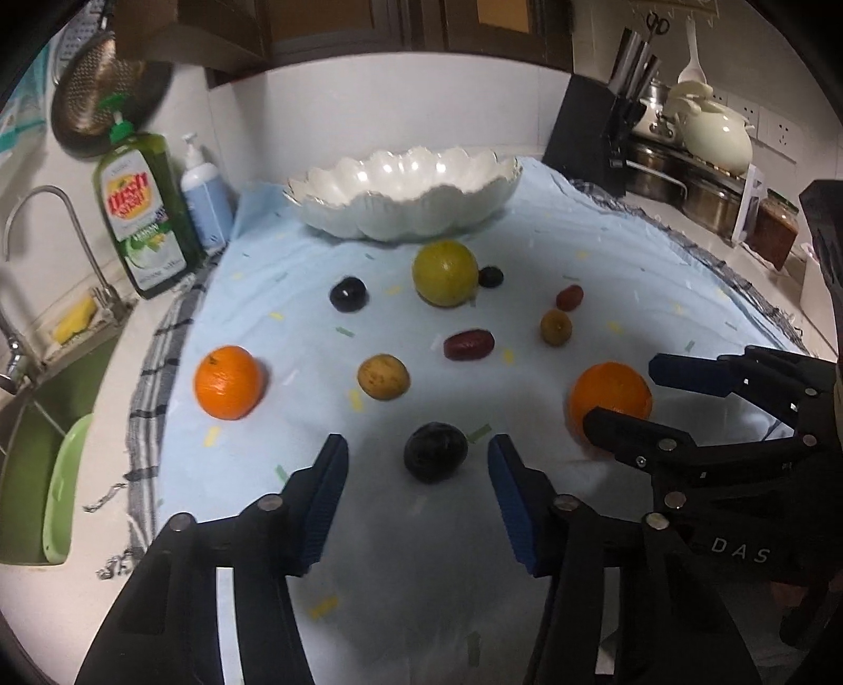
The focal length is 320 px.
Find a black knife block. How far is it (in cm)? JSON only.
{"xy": [586, 146], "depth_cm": 41.4}
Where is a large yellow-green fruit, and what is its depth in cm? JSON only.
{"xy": [446, 272], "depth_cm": 21.3}
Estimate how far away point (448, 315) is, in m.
0.229
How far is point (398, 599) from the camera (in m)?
0.103
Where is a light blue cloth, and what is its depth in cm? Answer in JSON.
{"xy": [420, 590], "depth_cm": 10.5}
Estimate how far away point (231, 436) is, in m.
0.164
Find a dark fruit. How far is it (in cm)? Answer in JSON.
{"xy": [437, 448], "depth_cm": 13.5}
